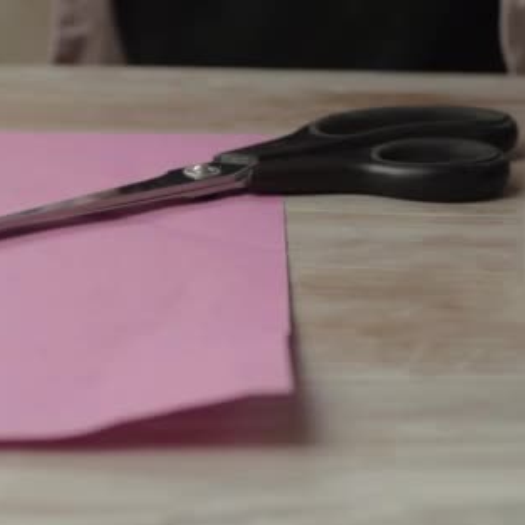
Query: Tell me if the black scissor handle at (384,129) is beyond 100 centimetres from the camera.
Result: no
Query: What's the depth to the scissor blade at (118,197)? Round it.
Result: 62 centimetres
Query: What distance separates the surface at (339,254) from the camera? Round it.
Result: 60 centimetres
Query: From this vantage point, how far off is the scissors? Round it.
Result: 63 centimetres
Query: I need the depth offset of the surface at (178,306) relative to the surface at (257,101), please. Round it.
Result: -17 centimetres
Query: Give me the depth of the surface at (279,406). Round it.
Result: 52 centimetres
